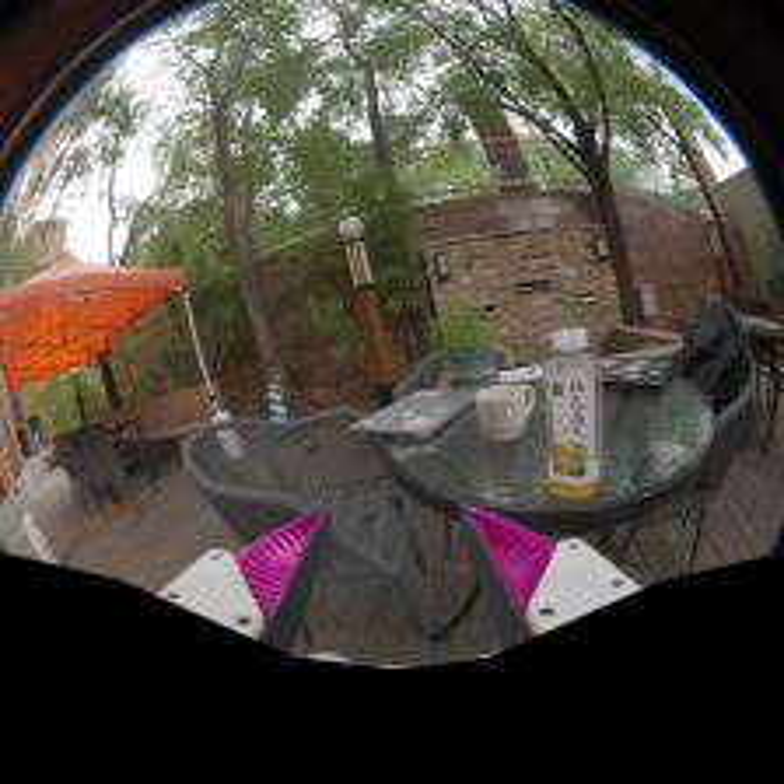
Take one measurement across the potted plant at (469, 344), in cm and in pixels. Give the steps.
Real size: about 17.7 cm
Endpoints: (435, 344), (495, 344)
Size in pixels = 495 - 435 = 60 px
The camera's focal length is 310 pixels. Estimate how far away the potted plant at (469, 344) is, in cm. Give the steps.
Distance from the camera = focal length * real size / size in pixels = 310 * 17.7 / 60 = 91.5 cm
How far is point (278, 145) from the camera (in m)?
2.790
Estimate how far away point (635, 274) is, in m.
2.700
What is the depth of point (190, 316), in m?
2.705
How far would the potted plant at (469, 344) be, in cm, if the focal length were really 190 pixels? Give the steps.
Distance from the camera = focal length * real size / size in pixels = 190 * 17.7 / 60 = 56.0 cm
